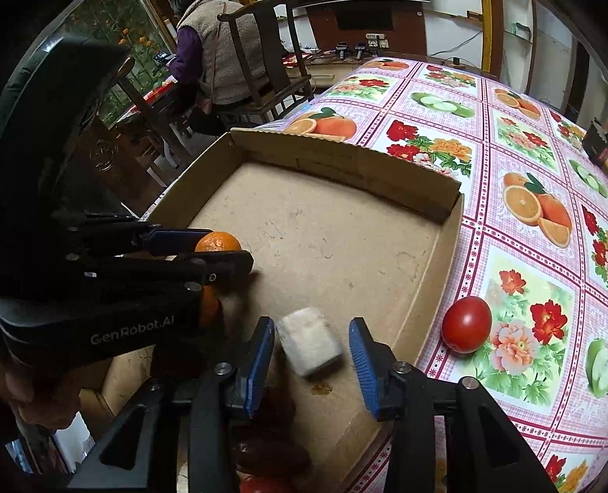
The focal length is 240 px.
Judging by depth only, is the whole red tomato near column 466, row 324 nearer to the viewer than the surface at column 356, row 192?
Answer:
Yes
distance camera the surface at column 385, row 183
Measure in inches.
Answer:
Roughly 6.2 in from the viewpoint.
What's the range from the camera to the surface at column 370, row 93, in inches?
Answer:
It's 10.2 in away.
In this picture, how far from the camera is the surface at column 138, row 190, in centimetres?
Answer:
Close to 58.1 cm.
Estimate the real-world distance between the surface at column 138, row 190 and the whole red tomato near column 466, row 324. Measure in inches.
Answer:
Approximately 31.2 in.
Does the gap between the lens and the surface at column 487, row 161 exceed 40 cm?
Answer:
No
